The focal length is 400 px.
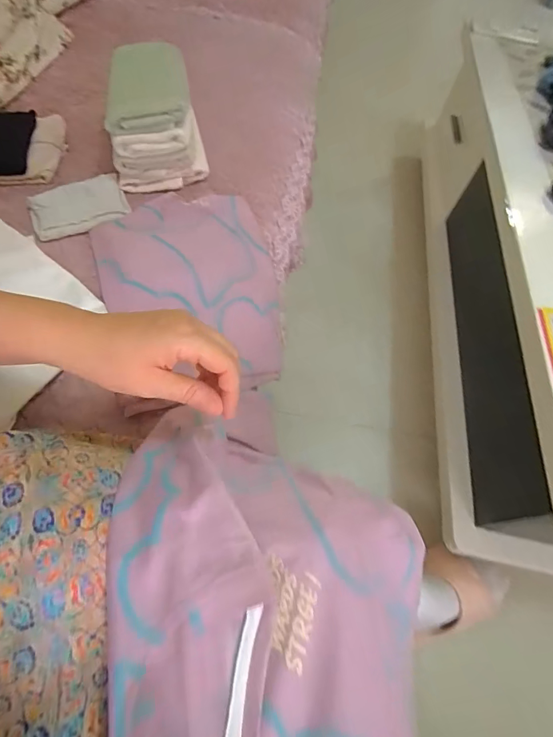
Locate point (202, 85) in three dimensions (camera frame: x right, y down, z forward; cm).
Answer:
(-19.9, -76.6, 93.8)

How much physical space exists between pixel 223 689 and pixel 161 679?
1.60 inches

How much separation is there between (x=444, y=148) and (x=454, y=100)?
19.5cm

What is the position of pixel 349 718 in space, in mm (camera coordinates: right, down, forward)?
(45, 218, 307)

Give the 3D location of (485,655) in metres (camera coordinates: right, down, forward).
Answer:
(0.411, 0.548, 0.939)

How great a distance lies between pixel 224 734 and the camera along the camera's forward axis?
29.2cm

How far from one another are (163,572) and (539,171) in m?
0.838

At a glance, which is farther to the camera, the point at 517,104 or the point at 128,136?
the point at 517,104

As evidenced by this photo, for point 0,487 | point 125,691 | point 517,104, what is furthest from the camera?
point 517,104

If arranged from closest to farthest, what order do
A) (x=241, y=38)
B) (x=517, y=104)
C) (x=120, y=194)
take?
1. (x=120, y=194)
2. (x=517, y=104)
3. (x=241, y=38)

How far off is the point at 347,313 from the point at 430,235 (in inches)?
11.61

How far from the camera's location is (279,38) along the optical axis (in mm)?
905

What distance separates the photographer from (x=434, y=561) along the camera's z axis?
0.742 m

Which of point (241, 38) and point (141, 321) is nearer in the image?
point (141, 321)

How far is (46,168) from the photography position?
1.928ft

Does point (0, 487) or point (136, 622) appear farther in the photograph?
point (0, 487)

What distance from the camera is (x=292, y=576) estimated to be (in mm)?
318

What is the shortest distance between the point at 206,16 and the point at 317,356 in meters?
0.910

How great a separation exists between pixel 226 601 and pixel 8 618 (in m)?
0.161

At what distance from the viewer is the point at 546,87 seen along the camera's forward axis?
0.782m

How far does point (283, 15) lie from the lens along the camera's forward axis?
3.222 feet

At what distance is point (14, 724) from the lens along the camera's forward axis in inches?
13.08

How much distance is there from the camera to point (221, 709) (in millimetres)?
295
